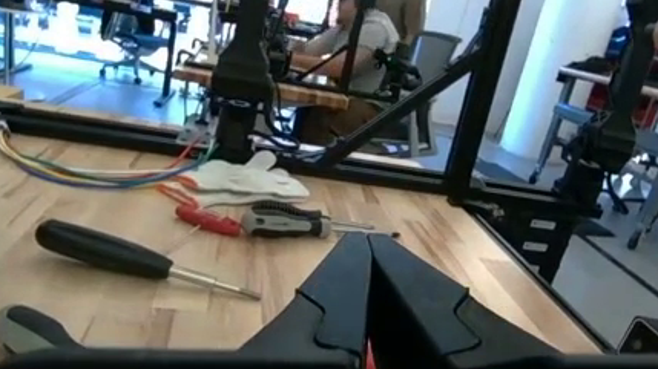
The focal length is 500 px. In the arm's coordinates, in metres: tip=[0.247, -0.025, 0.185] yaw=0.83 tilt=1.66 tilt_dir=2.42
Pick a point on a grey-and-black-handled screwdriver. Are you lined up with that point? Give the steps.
Grey-and-black-handled screwdriver: pixel (85, 244)
Going straight down, the gripper lands: below the picture
Gap right in the picture ~ -0.184 m
Gap up in the picture ~ 0.286 m
Picture right, in the arm's axes = (cos(yaw), sin(yaw)) = (cos(0.83), sin(0.83)) = (0.675, 0.738)
Picture up, in the arm's axes = (-sin(yaw), cos(yaw)) = (-0.738, 0.675)
Move = gap right * picture right + gap up * picture up = -0.184 * (0.675, 0.738) + 0.286 * (-0.738, 0.675) = (-0.335, 0.057) m
Target = tip + move = (0.247, -0.025) + (-0.335, 0.057) = (-0.088, 0.032) m
Distance to move = sqrt((-0.335)**2 + 0.057**2) = 0.340 m
Lined up (within 0.02 m)? 0.340 >= 0.02, so no
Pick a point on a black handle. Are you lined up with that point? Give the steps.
Black handle: pixel (26, 331)
Going straight down, the gripper lands: below the picture
Gap right in the picture ~ -0.176 m
Gap up in the picture ~ 0.186 m
Picture right, in the arm's axes = (cos(yaw), sin(yaw)) = (cos(0.83), sin(0.83)) = (0.675, 0.738)
Picture up, in the arm's axes = (-sin(yaw), cos(yaw)) = (-0.738, 0.675)
Move = gap right * picture right + gap up * picture up = -0.176 * (0.675, 0.738) + 0.186 * (-0.738, 0.675) = (-0.256, -0.004) m
Target = tip + move = (0.247, -0.025) + (-0.256, -0.004) = (-0.009, -0.029) m
Distance to move = sqrt((-0.256)**2 + (-0.004)**2) = 0.256 m
Lined up (within 0.02 m)? 0.256 >= 0.02, so no
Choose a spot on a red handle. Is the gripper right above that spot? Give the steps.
Red handle: pixel (220, 225)
Going straight down, the gripper lands: below the picture
Gap right in the picture ~ -0.090 m
Gap up in the picture ~ 0.393 m
Picture right, in the arm's axes = (cos(yaw), sin(yaw)) = (cos(0.83), sin(0.83)) = (0.675, 0.738)
Picture up, in the arm's axes = (-sin(yaw), cos(yaw)) = (-0.738, 0.675)
Move = gap right * picture right + gap up * picture up = -0.090 * (0.675, 0.738) + 0.393 * (-0.738, 0.675) = (-0.351, 0.199) m
Target = tip + move = (0.247, -0.025) + (-0.351, 0.199) = (-0.104, 0.174) m
Distance to move = sqrt((-0.351)**2 + 0.199**2) = 0.403 m
Lined up (within 0.02 m)? 0.403 >= 0.02, so no
